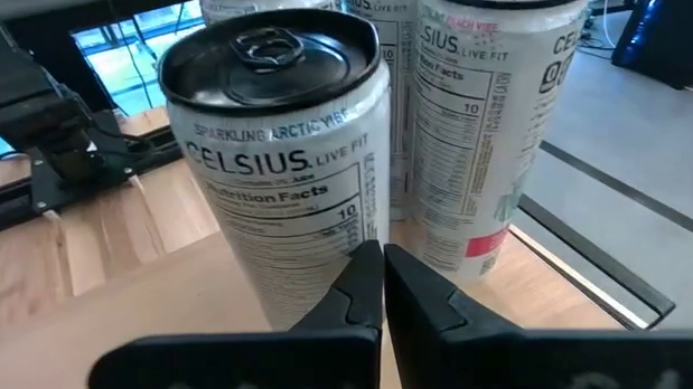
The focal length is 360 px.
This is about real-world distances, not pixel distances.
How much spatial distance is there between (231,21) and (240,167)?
4.7 centimetres

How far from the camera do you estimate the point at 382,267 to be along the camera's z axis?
0.085 m

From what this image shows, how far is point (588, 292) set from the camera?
206mm

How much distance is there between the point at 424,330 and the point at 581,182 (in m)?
1.901

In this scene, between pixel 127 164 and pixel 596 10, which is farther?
pixel 596 10

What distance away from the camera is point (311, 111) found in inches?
3.16

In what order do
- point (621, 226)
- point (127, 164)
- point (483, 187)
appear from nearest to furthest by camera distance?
point (483, 187)
point (127, 164)
point (621, 226)

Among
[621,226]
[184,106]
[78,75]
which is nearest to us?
[184,106]

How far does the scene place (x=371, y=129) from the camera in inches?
3.53

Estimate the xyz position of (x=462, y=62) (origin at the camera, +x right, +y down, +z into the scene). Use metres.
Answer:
(0.038, -0.044, 0.118)

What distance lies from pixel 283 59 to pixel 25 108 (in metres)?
0.471

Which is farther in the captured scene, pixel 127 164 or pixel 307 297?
pixel 127 164

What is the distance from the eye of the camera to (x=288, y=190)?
90mm

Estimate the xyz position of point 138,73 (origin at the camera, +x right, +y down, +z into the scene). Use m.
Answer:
(-1.487, -0.869, 2.608)

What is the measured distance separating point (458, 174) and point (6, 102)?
19.49 inches

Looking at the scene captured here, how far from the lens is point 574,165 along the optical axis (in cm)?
171.4

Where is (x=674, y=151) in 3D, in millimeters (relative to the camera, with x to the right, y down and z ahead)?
(1616, -212, 1731)

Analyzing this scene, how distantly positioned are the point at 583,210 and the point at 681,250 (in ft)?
1.147

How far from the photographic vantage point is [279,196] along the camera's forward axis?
92 millimetres

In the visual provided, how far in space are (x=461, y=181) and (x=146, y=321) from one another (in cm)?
19.3

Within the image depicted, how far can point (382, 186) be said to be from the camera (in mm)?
108

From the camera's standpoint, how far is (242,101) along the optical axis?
81 millimetres

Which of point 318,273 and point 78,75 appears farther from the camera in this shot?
point 78,75
